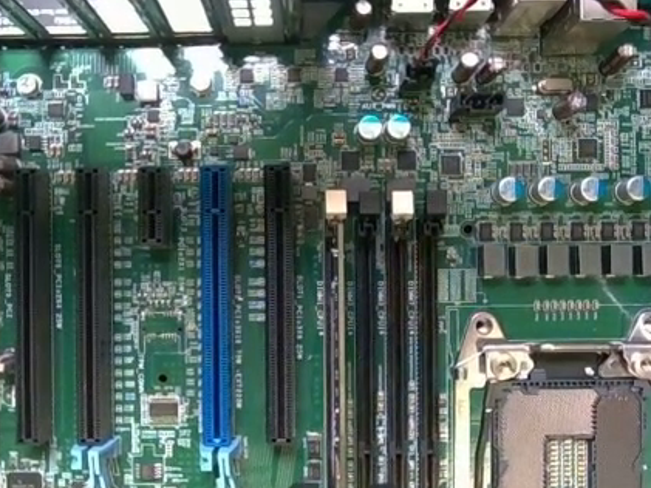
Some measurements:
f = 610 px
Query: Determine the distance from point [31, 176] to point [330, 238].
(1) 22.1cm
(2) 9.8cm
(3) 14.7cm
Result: (2)
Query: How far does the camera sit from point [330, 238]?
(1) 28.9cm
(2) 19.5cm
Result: (2)
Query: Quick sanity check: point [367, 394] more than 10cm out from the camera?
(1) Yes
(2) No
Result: (1)
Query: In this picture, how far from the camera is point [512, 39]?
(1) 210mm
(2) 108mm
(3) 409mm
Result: (1)
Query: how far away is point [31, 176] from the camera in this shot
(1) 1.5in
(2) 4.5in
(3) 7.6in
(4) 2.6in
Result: (3)
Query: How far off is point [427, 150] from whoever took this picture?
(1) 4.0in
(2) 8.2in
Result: (2)
